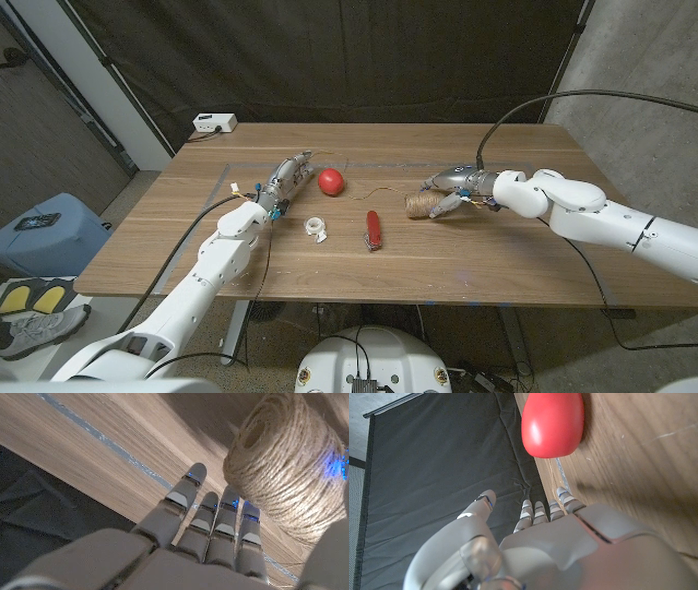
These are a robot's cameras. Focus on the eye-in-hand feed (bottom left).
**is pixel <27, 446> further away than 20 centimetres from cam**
yes

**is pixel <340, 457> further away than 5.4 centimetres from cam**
yes

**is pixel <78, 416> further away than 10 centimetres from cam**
yes

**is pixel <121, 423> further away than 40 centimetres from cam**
no

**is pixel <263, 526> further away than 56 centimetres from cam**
no

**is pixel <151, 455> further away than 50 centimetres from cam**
no

